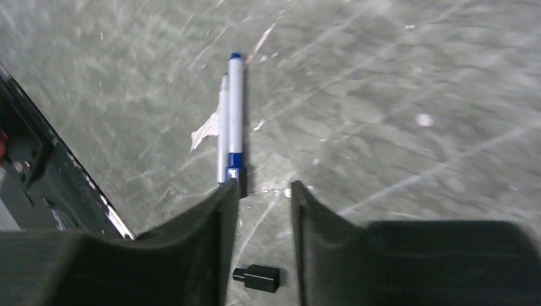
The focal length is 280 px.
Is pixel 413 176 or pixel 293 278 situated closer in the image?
pixel 413 176

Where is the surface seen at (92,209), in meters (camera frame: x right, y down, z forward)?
(-0.183, 0.058, 0.274)

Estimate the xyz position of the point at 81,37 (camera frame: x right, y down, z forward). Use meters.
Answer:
(-0.193, -0.114, 0.274)

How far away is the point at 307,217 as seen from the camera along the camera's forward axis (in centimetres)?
9.1

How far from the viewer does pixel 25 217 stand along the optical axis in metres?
0.317

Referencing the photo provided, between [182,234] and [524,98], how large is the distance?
0.569ft

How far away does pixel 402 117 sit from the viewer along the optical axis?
0.163m

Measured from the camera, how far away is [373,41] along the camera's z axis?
0.549 ft

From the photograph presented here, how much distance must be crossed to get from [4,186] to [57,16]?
21.0cm

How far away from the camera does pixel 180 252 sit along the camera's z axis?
6.3 cm

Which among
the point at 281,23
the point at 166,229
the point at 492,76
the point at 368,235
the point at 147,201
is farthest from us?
the point at 147,201

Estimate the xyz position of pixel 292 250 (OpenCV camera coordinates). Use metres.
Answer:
(0.012, 0.068, 0.192)

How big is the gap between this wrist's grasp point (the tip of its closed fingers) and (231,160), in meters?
0.056

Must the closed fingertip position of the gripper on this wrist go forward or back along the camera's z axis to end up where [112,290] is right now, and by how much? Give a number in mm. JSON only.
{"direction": "back", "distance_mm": 106}

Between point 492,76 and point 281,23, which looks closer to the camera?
point 492,76

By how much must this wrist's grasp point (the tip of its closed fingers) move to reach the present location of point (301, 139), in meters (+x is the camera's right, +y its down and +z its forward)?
(0.023, -0.027, 0.038)

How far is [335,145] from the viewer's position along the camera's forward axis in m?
0.178

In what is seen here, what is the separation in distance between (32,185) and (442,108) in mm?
406

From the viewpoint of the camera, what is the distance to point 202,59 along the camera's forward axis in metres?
0.217

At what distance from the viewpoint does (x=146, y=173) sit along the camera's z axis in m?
0.244

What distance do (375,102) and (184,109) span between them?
0.481ft

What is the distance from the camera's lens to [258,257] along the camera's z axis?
20.3cm

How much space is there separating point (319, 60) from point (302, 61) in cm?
1.2

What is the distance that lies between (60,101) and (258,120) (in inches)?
9.26

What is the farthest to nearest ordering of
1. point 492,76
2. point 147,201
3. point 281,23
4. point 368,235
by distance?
point 147,201 → point 281,23 → point 492,76 → point 368,235

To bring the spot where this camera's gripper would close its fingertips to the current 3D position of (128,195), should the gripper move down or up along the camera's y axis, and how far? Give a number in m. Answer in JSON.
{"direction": "down", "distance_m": 0.022}

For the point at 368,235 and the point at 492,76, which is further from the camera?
the point at 492,76
